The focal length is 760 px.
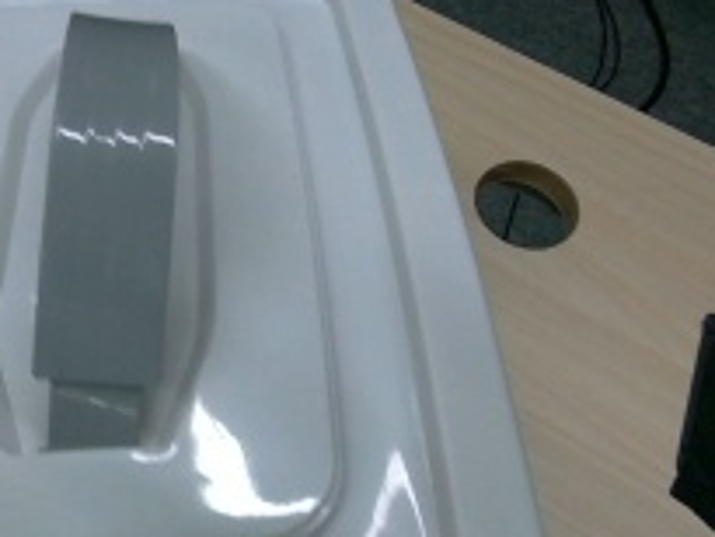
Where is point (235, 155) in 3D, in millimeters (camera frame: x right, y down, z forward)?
(-35, -32, 214)

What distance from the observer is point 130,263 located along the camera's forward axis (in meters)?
0.151

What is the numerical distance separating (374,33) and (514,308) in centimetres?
15.8

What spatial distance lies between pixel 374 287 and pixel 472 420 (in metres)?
0.042

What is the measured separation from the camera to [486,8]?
1.315 meters

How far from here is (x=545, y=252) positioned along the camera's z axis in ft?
1.199

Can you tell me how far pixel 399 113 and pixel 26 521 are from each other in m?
0.147

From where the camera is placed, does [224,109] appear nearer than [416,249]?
No

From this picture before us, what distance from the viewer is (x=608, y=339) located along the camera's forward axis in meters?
0.348

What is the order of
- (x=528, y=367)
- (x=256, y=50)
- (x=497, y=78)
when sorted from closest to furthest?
1. (x=256, y=50)
2. (x=528, y=367)
3. (x=497, y=78)

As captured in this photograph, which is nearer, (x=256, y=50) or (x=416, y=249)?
(x=416, y=249)

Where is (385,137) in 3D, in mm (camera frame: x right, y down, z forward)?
(7, -37, 217)

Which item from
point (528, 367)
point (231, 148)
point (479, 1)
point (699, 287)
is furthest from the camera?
point (479, 1)

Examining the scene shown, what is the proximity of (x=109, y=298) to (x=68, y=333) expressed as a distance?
0.011 metres

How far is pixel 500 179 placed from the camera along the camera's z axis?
39.1cm

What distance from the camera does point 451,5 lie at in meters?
1.309

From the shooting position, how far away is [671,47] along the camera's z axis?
1322 millimetres

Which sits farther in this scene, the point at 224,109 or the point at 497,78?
the point at 497,78

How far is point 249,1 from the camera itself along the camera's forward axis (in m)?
0.248

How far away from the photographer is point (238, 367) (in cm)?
18.3

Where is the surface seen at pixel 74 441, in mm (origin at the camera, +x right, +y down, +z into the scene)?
(-65, 40, 167)

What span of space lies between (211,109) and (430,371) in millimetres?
100

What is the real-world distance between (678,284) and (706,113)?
3.311 feet
